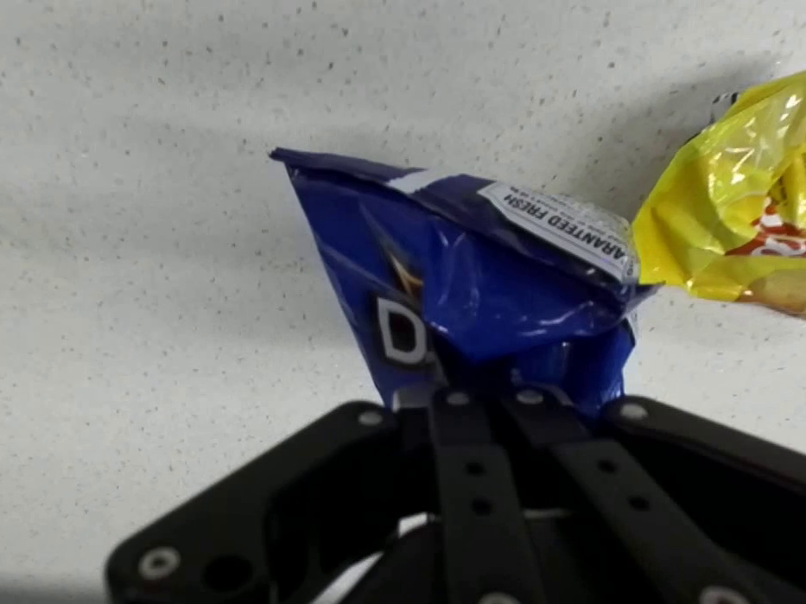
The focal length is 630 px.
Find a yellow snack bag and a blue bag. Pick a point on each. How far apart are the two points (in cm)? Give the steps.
Yellow snack bag: at (762, 225), depth ≈ 25.6 cm
Blue bag: at (481, 269), depth ≈ 14.2 cm
Difference across the image ≈ 14.1 cm
Depth difference = 25.6 - 14.2 = 11.4 cm
Total distance = √(difference across the image² + depth difference²) = √(14.1² + 11.4²) = 18.1 cm
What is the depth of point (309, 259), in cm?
31.9
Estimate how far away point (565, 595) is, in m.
0.082
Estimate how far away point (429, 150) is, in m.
0.282
